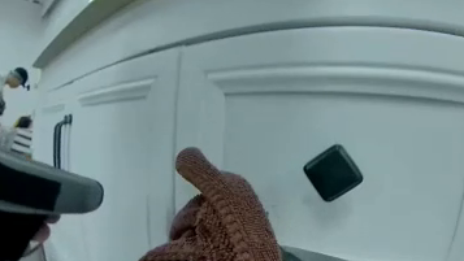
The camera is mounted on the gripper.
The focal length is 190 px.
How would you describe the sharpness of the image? Somewhat soft and low in resolution.
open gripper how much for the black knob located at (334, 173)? 0.029 meters
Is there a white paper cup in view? No, there is no white paper cup in view.
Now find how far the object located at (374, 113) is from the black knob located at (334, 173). 0.050 meters
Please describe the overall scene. The image shows a close view of white panelled cabinet doors, one of which has a dark, square knob. A brown, textured cloth is in the lower part of the image, and dark gripper parts are visible along the edge. Part of a person wearing a dark cap appears at the far left.
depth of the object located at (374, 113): 0.117 meters
